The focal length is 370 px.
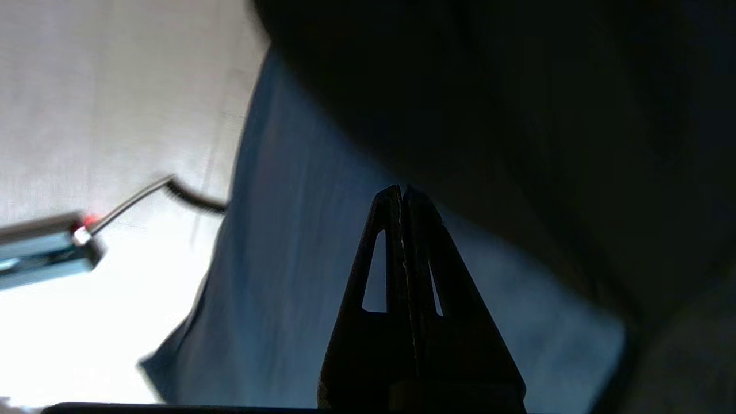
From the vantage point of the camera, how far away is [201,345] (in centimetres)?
28.6

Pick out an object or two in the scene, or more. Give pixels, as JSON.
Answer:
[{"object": "dark garment", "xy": [517, 114]}]

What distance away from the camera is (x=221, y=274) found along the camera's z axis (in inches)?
10.25

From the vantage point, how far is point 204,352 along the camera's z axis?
0.284m

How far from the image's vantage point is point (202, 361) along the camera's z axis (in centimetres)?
28.5
